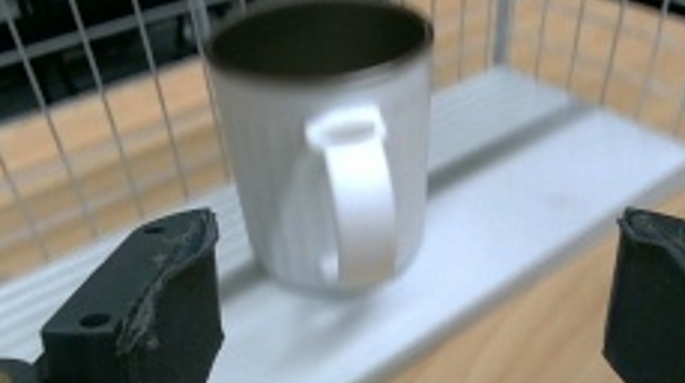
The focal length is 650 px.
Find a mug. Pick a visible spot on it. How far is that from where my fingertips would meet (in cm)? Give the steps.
Where the fingertips would meet: at (429, 309), depth ≈ 11.2 cm
Mug: at (321, 61), depth ≈ 27.8 cm
Ahead = object depth − fingertip depth = 27.8 − 11.2 = 16.6 cm
Right of the fingertips ≈ -3.1 cm
Down from the fingertips ≈ -9.7 cm
Total distance = √(ahead² + right² + down²) = √(16.6² + (-3.1)² + (-9.7)²) = 19.5 cm
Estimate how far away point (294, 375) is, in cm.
24.9
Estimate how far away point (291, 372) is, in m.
0.250
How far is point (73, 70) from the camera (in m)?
1.697
